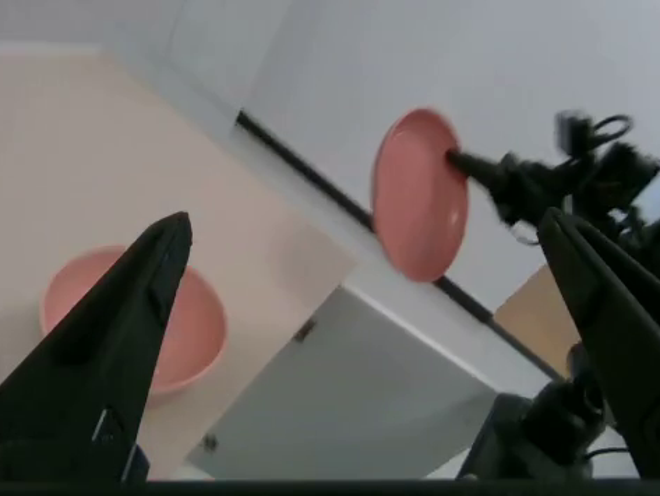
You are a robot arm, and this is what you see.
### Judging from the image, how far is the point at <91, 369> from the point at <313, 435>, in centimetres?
89.1 centimetres

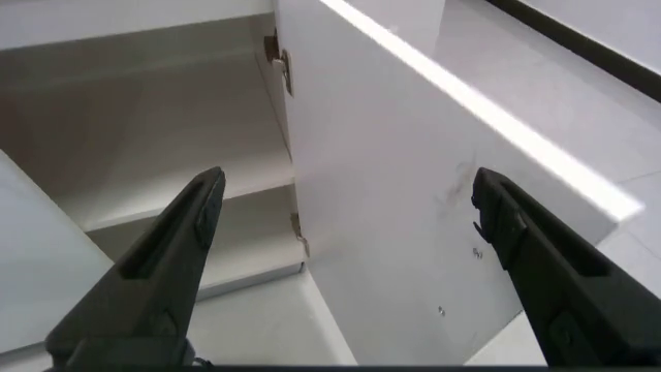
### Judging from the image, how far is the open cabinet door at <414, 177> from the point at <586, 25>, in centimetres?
184.8 centimetres

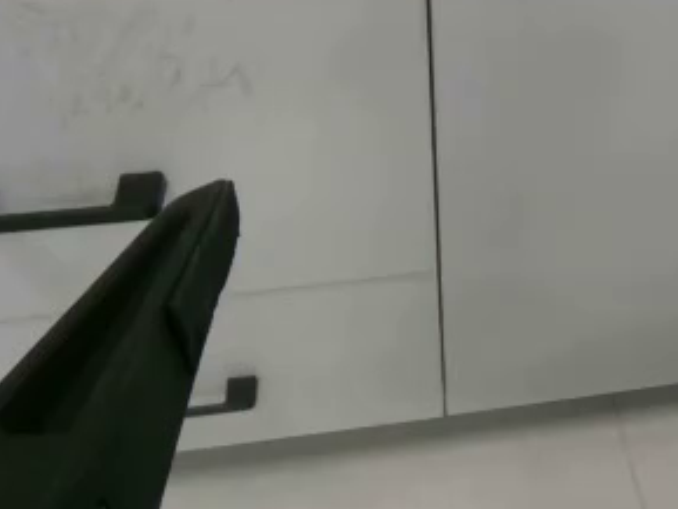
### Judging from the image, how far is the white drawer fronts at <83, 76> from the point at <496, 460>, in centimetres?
52.0 centimetres

